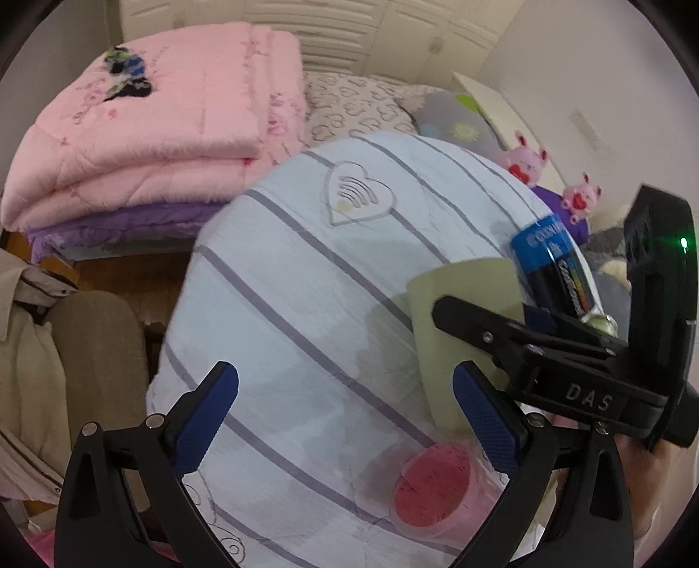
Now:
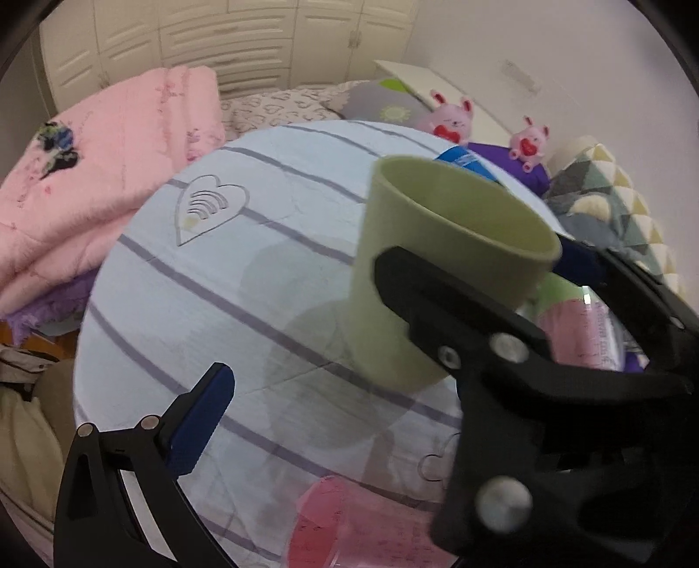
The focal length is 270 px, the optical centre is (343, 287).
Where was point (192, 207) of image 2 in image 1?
[343, 191]
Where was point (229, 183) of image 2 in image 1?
[376, 179]
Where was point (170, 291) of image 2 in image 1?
[324, 269]
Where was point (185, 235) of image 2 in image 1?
[337, 217]
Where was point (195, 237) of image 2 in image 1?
[348, 223]
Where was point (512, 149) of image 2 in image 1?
[564, 199]
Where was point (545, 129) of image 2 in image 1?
[598, 190]
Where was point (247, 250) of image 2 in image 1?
[397, 250]
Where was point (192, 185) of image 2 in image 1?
[339, 167]
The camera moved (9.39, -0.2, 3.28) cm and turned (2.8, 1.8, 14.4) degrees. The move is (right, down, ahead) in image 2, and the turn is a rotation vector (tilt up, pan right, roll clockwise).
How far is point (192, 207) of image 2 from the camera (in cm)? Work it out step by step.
Match in image 1: (343, 191)
Lens distortion: too large to triangulate
Estimated depth ≈ 18.2 cm
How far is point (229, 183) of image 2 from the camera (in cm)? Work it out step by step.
Match in image 1: (376, 179)
Lens distortion: too large to triangulate
Estimated depth ≈ 19.8 cm
